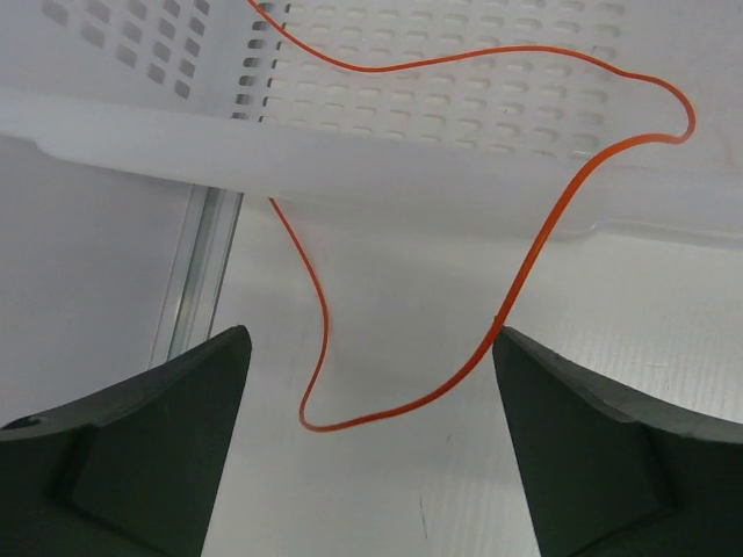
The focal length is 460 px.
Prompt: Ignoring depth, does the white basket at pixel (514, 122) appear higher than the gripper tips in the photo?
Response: Yes.

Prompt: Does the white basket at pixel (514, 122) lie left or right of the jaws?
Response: Hmm, right.

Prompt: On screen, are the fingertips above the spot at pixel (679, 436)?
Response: Yes.

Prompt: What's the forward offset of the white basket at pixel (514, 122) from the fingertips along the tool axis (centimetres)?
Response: Estimated 9.5 cm.

